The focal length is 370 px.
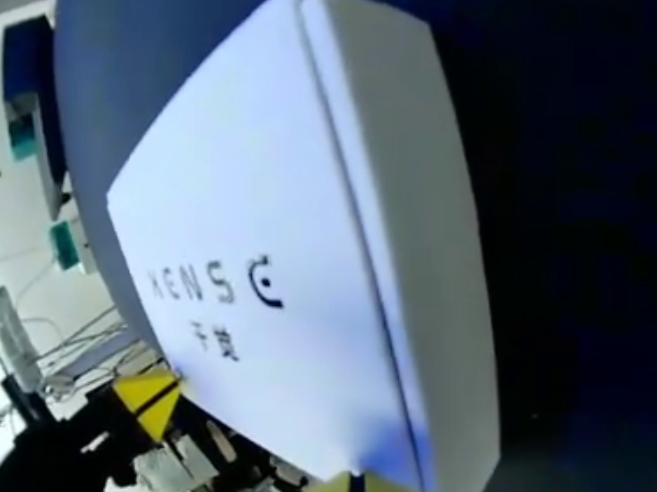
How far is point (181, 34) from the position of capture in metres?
0.163

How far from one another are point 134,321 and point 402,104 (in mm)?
558

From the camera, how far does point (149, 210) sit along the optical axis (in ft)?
0.472

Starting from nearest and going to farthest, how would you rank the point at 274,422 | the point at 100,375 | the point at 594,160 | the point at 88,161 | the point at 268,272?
1. the point at 594,160
2. the point at 268,272
3. the point at 274,422
4. the point at 88,161
5. the point at 100,375

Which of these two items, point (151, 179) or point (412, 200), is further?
point (151, 179)

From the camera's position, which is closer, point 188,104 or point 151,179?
point 188,104

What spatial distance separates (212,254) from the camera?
0.113m

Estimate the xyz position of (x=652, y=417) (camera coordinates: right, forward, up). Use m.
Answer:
(0.087, 0.061, -0.040)

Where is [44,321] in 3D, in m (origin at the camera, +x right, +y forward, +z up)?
(-2.296, 2.267, -0.441)

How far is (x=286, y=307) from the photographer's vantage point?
9.3cm

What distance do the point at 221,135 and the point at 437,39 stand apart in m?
0.060

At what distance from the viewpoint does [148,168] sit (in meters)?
0.132

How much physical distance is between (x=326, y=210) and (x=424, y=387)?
4.2cm

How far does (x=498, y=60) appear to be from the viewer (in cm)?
7.3

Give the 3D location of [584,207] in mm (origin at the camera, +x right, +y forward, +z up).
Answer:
(57, 69, 12)

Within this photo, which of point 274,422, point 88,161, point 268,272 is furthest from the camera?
point 88,161

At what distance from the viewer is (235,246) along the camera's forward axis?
101 mm

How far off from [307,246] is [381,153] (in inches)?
1.03

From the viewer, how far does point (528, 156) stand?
0.076 m

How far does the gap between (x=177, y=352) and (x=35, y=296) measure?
3.077m

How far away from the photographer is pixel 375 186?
0.216 ft

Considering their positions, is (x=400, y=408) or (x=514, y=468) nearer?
(x=400, y=408)

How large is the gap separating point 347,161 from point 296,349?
54 millimetres
